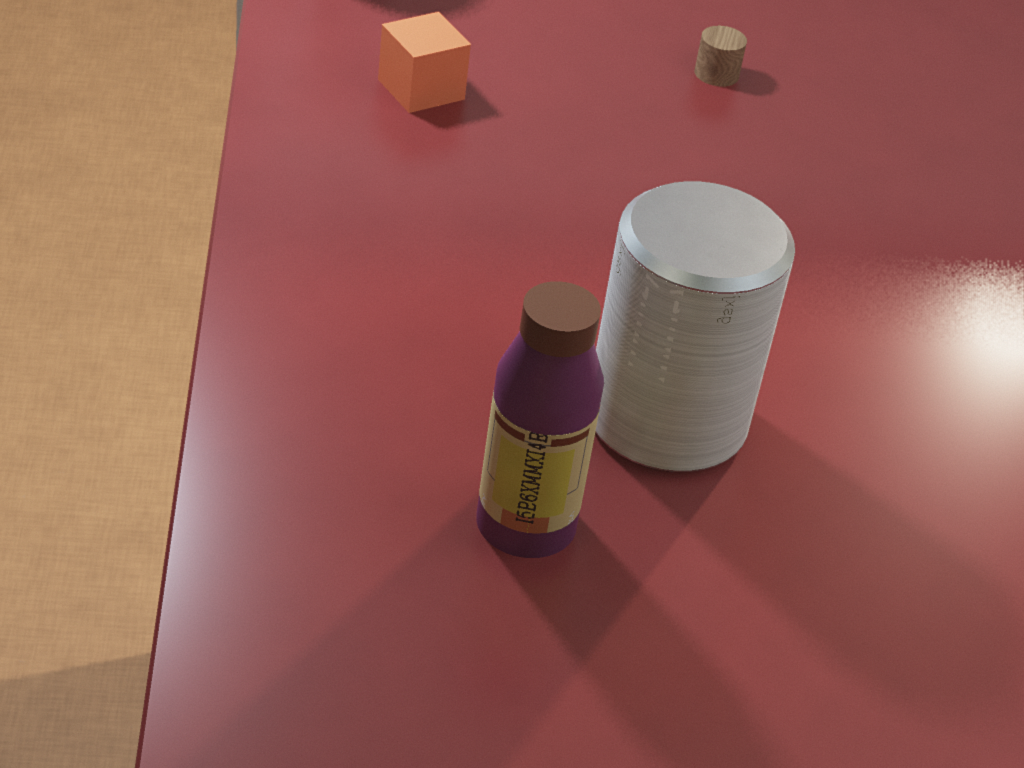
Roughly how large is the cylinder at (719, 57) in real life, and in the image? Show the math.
Actual size ≈ 3.3 cm
Edge pixels: (714, 85), (726, 27)
Apparent size = sqrt((726 - 714)^2 + (85 - 27)^2) = 59 px
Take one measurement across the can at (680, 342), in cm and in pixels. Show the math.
Actual size ≈ 12.6 cm
Edge pixels: (650, 467), (720, 185)
Apparent size = sqrt((720 - 650)^2 + (467 - 185)^2) = 291 px
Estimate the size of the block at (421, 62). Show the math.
Actual size ≈ 5.3 cm
Edge pixels: (378, 72), (469, 52)
Apparent size = sqrt((469 - 378)^2 + (72 - 52)^2) = 93 px
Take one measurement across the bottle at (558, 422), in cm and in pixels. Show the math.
Actual size ≈ 4.2 cm
Edge pixels: (491, 410), (595, 429)
Apparent size = sqrt((595 - 491)^2 + (429 - 410)^2) = 106 px
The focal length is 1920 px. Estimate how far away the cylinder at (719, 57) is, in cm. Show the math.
Distance = focal length * actual size / apparent size = 1920 * 3.3 / 59 = 107.4 cm
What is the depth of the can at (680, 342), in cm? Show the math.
Distance = focal length * actual size / apparent size = 1920 * 12.6 / 291 = 83.1 cm
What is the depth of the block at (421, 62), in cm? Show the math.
Distance = focal length * actual size / apparent size = 1920 * 5.3 / 93 = 109.4 cm
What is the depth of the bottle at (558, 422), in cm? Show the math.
Distance = focal length * actual size / apparent size = 1920 * 4.2 / 106 = 76.1 cm
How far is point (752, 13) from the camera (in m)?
1.152
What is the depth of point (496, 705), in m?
0.738
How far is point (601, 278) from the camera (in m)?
0.944
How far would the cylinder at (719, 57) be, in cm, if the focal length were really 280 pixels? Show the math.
Distance = focal length * actual size / apparent size = 280 * 3.3 / 59 = 15.7 cm
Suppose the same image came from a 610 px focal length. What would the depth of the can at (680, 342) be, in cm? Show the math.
Distance = focal length * actual size / apparent size = 610 * 12.6 / 291 = 26.4 cm
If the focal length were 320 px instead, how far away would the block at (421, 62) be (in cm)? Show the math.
Distance = focal length * actual size / apparent size = 320 * 5.3 / 93 = 18.2 cm
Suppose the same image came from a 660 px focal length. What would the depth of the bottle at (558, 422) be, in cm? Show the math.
Distance = focal length * actual size / apparent size = 660 * 4.2 / 106 = 26.2 cm
